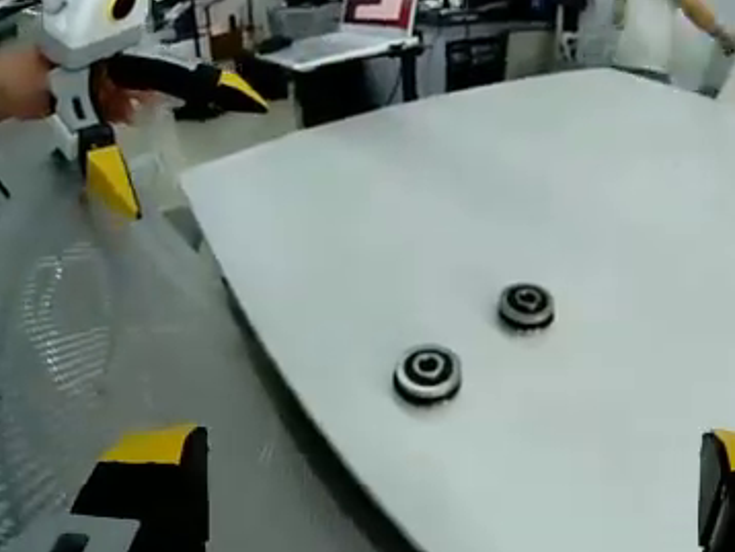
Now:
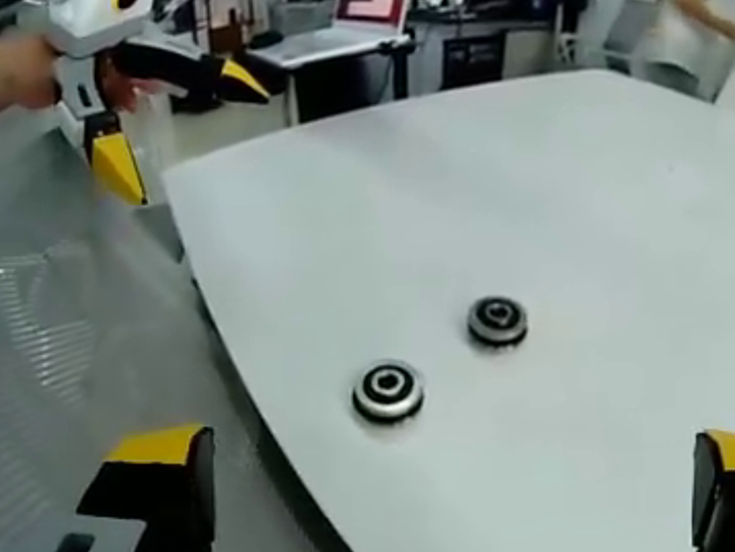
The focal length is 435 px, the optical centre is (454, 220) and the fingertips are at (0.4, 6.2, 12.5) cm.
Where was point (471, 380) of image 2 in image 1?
[503, 363]
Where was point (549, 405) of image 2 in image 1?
[578, 386]
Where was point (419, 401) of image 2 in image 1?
[458, 383]
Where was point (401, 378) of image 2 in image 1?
[441, 361]
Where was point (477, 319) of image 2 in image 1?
[507, 304]
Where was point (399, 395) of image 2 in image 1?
[439, 377]
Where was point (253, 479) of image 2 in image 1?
[287, 468]
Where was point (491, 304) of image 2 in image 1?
[520, 290]
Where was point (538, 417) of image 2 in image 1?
[569, 398]
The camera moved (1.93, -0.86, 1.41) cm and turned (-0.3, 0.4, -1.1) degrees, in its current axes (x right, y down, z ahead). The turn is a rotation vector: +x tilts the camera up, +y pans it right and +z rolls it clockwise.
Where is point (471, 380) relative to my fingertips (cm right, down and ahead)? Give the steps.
Same point in image 1: (503, 363)
Lens distortion: too large to triangulate
Depth ≈ 27.6 cm
Right of the camera ≈ 1.1 cm
Down from the camera ≈ 10.7 cm
Offset = (right, down, depth) - fingertips = (1.1, 10.7, 27.6) - (0.4, 6.2, 12.5) = (0.7, 4.5, 15.1) cm
Would closing now pinch that exact spot? no
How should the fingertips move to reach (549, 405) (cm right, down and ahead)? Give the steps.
Same point in image 1: (578, 386)
Lens distortion: too large to triangulate
Depth ≈ 25.9 cm
Right of the camera ≈ 6.1 cm
Down from the camera ≈ 11.9 cm
Offset = (right, down, depth) - fingertips = (6.1, 11.9, 25.9) - (0.4, 6.2, 12.5) = (5.7, 5.7, 13.4) cm
Would closing now pinch that exact spot? no
